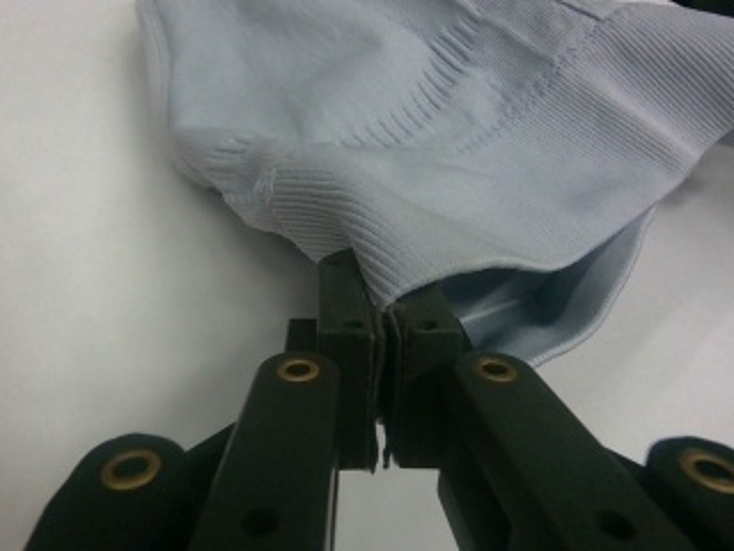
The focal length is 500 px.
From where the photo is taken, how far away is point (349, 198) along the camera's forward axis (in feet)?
0.38

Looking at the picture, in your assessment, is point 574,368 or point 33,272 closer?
point 33,272

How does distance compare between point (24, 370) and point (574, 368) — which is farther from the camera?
point (574, 368)

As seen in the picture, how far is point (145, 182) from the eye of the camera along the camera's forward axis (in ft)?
0.68

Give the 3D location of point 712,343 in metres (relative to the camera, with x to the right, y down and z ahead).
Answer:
(0.150, 0.030, 0.231)

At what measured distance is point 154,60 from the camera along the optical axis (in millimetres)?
188

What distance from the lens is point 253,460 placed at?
5.6 centimetres

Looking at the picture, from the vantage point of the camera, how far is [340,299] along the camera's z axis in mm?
93

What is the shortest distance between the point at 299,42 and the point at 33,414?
6.63 inches

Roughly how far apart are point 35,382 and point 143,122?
0.437 feet

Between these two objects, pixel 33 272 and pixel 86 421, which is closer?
pixel 86 421

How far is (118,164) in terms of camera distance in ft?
0.69

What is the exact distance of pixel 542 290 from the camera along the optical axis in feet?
0.60

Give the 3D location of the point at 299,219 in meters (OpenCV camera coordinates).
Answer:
(-0.019, -0.015, 0.136)

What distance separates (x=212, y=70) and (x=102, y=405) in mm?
132

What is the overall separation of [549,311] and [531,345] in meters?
0.01

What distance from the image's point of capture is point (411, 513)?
0.16 metres

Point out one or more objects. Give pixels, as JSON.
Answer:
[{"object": "ribbed hem", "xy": [478, 127]}]
